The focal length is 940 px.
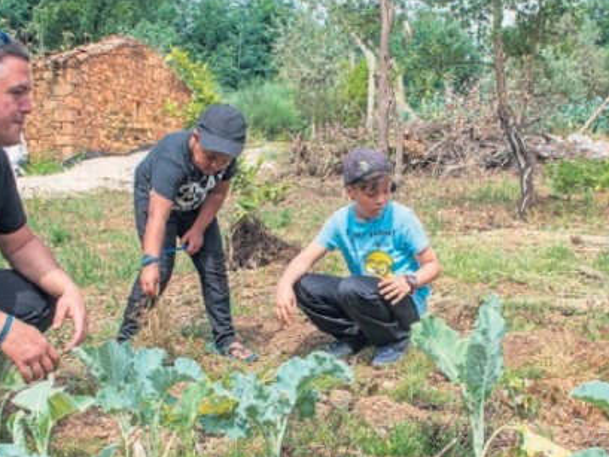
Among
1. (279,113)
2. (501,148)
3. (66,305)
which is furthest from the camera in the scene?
(279,113)

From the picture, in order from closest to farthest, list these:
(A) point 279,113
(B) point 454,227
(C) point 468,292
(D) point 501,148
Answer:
(C) point 468,292
(B) point 454,227
(D) point 501,148
(A) point 279,113

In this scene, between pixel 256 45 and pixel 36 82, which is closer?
pixel 36 82

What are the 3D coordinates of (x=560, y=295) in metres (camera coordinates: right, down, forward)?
(1.48, 0.39, 5.41)

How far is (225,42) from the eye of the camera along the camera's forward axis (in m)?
33.4

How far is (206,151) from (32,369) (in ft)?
5.24

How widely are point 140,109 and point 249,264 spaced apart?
13.7m

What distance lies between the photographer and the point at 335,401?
3440 millimetres

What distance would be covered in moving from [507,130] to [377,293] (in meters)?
6.14

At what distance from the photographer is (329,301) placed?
4.23 metres

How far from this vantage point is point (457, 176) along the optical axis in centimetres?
1429

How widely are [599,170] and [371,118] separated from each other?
604cm

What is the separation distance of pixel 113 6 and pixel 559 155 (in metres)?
14.4

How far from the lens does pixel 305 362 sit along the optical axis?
8.51ft

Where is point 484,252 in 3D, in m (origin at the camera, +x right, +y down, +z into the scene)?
(1.35, 0.18, 7.03)

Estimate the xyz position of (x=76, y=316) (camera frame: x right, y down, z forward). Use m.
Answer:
(-0.74, 0.29, 3.09)

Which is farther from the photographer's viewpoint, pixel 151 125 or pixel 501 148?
pixel 151 125

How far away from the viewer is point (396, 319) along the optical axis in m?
4.10

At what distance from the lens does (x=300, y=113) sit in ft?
73.6

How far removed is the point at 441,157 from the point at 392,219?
432 inches

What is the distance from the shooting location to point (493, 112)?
15.5 meters

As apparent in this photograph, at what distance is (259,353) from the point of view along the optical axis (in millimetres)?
4460
